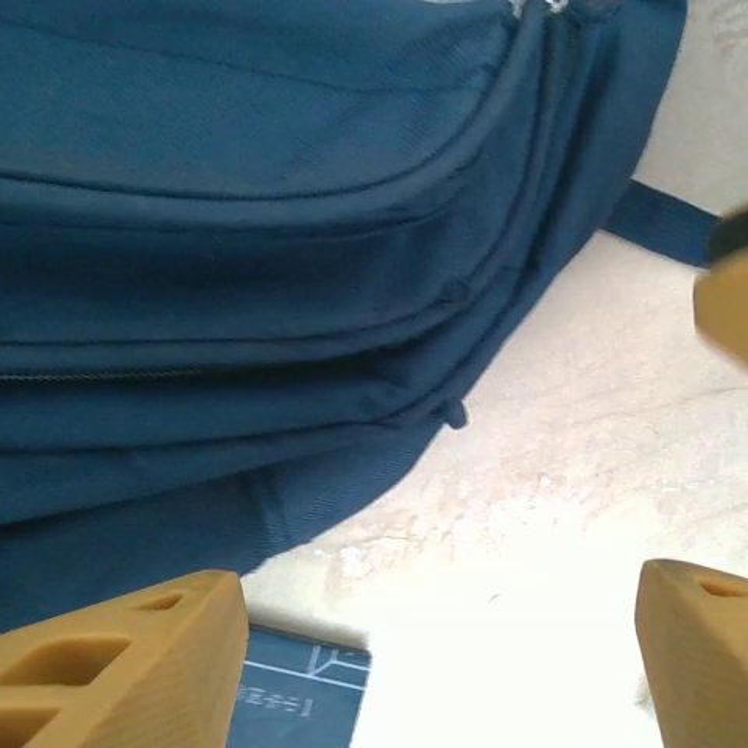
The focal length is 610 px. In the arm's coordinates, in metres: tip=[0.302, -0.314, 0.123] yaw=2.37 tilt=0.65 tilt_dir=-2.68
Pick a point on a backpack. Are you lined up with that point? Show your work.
Backpack: at (161, 404)
Going straight down, the gripper lands at: (361, 528)
Gap right in the image ≈ -0.056 m
Gap up in the image ≈ 0.036 m
Image right, in the arm's axes = (cos(yaw), sin(yaw)) = (cos(2.37), sin(2.37)) = (-0.717, 0.697)
Image up, in the arm's axes = (-sin(yaw), cos(yaw)) = (-0.697, -0.717)
Move = gap right × image right + gap up × image up = -0.056 × (-0.717, 0.697) + 0.036 × (-0.697, -0.717) = (0.015, -0.065) m
New position = tip + move = (0.302, -0.314) + (0.015, -0.065) = (0.317, -0.379) m
Distance to move = √(0.015² + (-0.065)²) = 0.067 m
Lined up (within 0.02 m)? 0.067 ≥ 0.02, so no
